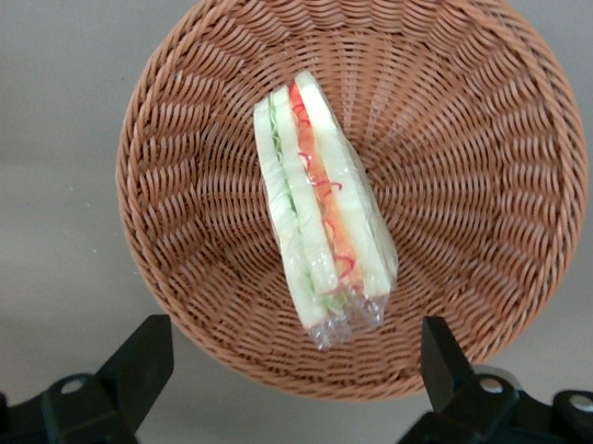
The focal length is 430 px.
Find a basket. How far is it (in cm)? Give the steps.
Position in the image: (452, 99)
Endpoints: (140, 269), (564, 75)
Span in pixels = √((564 - 140)² + (269 - 75)²) = 466 px
Real span ≈ 28.9 cm
Depth = focal length × real span / span in pixels = 430 × 28.9 / 466 = 26.7 cm
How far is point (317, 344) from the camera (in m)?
0.20
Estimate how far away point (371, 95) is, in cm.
28.9
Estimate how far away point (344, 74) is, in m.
0.29
